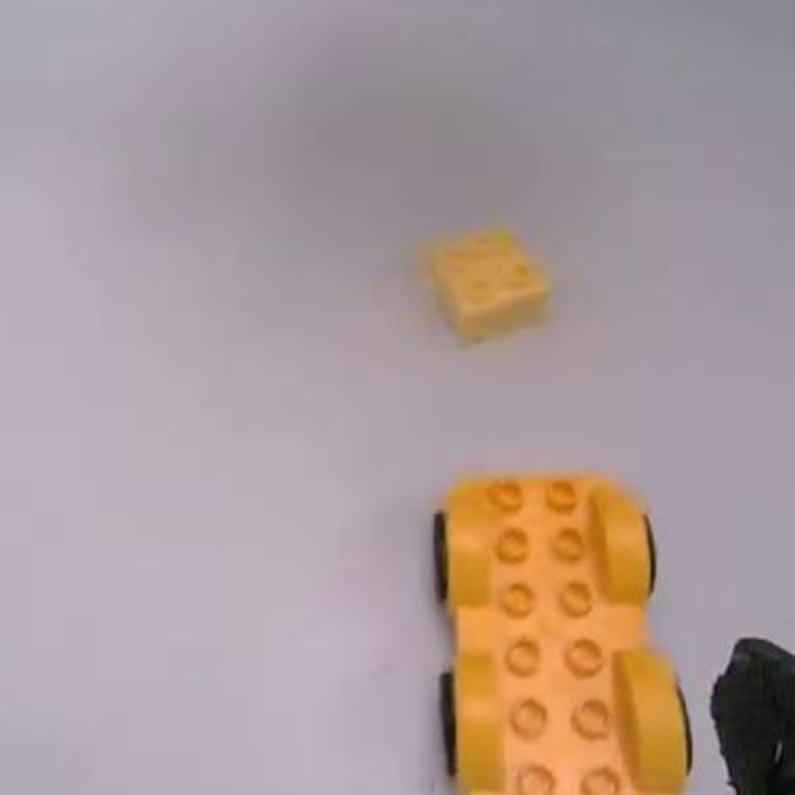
Okay so which is closer to the fingers, the small yellow block at (489, 284) or the paler yellow block at (563, 714)? The paler yellow block.
